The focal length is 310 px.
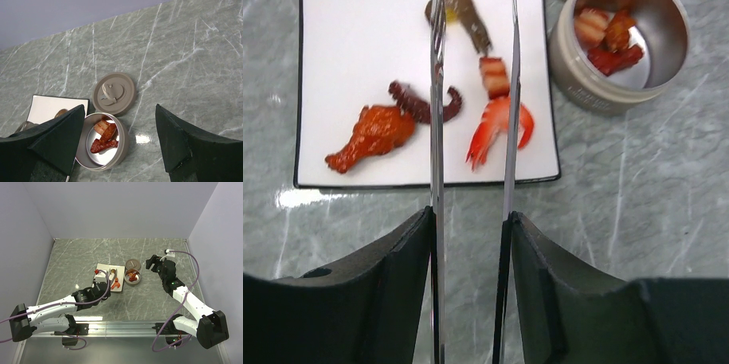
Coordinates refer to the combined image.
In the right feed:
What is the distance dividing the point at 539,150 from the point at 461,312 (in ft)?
0.503

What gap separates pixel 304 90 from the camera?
0.822 feet

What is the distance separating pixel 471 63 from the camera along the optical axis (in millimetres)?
280

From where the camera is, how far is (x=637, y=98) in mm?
262

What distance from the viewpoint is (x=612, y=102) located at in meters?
0.268

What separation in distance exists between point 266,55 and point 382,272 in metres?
0.281

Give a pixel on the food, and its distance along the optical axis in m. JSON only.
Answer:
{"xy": [611, 42], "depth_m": 0.291}

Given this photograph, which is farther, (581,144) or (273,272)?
(581,144)

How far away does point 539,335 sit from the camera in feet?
0.246

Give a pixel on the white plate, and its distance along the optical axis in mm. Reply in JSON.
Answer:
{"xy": [350, 52], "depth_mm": 262}

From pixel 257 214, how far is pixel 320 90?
114 millimetres

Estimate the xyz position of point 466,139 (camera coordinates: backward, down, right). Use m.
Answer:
(-0.270, -0.037, -0.017)

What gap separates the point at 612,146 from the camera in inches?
11.96

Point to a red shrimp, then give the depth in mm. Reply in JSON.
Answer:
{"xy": [498, 126], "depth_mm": 266}

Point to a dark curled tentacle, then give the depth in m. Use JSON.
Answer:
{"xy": [425, 107], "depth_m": 0.257}

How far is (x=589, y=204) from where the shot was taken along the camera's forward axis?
29.3cm

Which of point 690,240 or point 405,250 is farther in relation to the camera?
point 690,240

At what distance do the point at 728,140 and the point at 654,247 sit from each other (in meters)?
0.143

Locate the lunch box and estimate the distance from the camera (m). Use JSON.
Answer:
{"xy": [588, 91], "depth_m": 0.266}

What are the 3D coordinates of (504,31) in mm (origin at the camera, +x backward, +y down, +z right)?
(-286, -139, 16)

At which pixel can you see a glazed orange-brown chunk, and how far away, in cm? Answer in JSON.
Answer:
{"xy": [370, 134], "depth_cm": 23.5}

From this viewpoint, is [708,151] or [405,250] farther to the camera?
[708,151]

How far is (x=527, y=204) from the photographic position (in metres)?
0.284
